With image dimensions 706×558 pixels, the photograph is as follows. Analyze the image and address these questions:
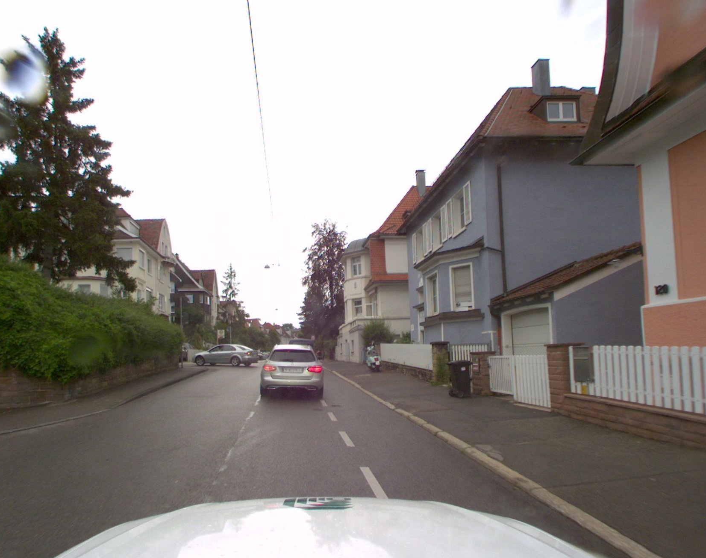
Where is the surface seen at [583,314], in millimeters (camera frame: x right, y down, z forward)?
(6034, 984, 11605)

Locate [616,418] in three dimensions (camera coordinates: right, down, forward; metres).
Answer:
(3.89, 2.07, 6.35)

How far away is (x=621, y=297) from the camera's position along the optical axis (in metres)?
11.8

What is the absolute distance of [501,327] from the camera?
14.1 meters

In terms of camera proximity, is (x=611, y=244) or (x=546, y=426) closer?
(x=546, y=426)

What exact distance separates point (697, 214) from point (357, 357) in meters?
22.2

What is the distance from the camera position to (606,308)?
38.5 feet

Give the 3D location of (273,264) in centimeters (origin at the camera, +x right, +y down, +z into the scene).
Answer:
(-627, -109, 3218)

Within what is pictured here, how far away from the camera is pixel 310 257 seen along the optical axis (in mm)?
41024

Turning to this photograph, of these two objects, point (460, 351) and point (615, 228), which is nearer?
point (460, 351)

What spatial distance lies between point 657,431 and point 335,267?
126ft

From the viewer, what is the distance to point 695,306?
7.53 metres

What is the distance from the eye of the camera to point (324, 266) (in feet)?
136

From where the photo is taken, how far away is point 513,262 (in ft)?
48.4

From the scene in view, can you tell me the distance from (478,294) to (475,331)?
4.19 ft

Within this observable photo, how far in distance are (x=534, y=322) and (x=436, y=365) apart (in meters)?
3.12

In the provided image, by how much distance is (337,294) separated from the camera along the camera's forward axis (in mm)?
39923

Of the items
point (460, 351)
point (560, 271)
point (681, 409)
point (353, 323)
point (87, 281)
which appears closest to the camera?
point (681, 409)

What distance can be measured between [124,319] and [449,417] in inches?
416

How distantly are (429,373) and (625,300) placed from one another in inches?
228

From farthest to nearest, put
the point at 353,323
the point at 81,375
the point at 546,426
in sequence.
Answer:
the point at 353,323
the point at 81,375
the point at 546,426

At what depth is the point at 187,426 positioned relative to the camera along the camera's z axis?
268 inches

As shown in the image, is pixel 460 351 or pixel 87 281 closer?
pixel 460 351
